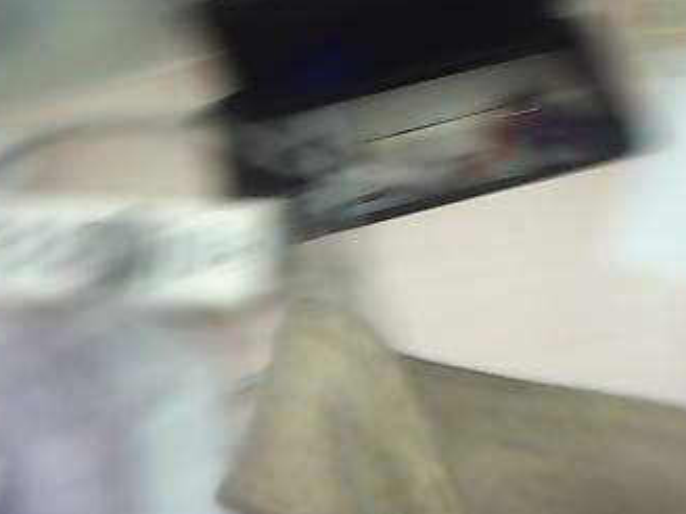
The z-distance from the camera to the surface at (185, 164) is 0.61 m.
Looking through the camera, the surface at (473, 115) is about 0.59 m away.
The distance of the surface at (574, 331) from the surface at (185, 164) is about 0.26 m.
